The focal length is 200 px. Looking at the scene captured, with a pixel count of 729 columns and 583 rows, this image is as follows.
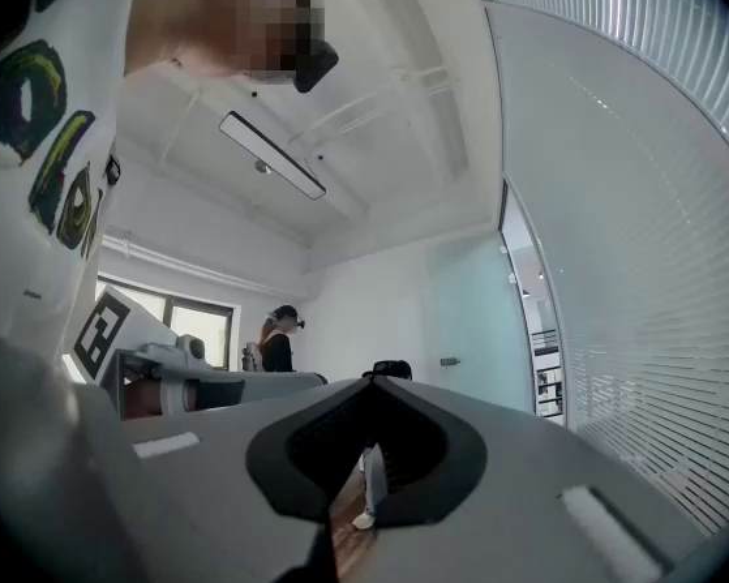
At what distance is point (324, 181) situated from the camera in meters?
2.429

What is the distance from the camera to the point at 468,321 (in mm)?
1976

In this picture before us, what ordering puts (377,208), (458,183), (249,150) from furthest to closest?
(377,208), (458,183), (249,150)

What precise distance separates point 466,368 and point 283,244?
328.8cm

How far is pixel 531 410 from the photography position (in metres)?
1.453

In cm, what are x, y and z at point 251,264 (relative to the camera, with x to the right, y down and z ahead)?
(-167.3, -38.9, 267.7)

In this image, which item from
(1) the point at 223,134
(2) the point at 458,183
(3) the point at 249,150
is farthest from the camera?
(2) the point at 458,183

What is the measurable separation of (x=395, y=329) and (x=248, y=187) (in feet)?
9.369

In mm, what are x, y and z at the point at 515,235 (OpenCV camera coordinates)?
(1763, -647, 1873)

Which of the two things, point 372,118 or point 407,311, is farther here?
point 407,311

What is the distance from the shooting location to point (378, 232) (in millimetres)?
2922

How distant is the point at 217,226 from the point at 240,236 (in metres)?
0.368

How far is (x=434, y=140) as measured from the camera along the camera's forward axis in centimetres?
189.7

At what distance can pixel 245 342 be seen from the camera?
8.822 feet

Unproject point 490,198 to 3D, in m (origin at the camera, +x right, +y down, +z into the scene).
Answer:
(1.384, -1.016, 1.782)

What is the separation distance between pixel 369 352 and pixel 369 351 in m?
0.017

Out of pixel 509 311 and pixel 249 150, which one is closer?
pixel 249 150

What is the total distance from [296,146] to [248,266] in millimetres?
1747

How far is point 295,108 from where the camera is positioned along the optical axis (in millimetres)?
1553

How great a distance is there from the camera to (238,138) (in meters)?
1.233

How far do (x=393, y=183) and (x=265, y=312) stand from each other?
9.458ft

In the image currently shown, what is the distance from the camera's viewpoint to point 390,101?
1.449 meters
